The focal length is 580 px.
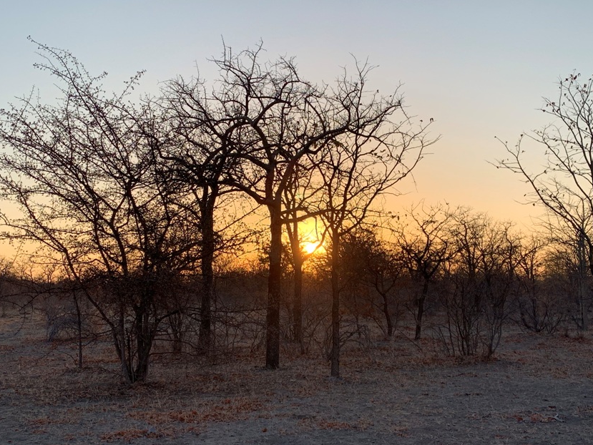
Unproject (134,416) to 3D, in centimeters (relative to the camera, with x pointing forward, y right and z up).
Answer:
(809, -224, -268)

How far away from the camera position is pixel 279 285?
13.1 metres

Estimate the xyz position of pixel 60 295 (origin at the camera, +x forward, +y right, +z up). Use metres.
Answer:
(10.66, -4.27, -1.33)

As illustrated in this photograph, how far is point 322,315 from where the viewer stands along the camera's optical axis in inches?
646

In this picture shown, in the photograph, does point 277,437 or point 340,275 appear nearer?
point 277,437

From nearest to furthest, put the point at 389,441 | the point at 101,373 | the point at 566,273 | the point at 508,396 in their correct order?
the point at 389,441 → the point at 508,396 → the point at 101,373 → the point at 566,273

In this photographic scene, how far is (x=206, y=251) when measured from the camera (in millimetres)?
10440

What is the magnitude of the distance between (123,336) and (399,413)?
16.3 ft

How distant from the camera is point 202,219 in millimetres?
10741

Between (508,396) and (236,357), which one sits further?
(236,357)

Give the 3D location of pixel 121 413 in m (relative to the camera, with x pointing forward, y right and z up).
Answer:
(8.45, -2.52, -2.74)

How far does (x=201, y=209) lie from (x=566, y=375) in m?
8.25

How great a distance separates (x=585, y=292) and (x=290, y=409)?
20861mm

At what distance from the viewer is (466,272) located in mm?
19077

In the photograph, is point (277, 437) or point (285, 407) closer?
point (277, 437)

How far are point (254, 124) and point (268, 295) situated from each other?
3.80m

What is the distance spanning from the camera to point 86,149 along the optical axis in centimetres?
1014

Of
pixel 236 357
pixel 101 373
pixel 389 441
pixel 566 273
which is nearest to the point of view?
pixel 389 441

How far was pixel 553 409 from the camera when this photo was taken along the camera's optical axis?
8.39 m

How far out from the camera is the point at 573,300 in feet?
101

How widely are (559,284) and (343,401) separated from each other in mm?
32970

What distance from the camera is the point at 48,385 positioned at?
10.8 metres

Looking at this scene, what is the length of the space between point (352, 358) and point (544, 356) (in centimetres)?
526
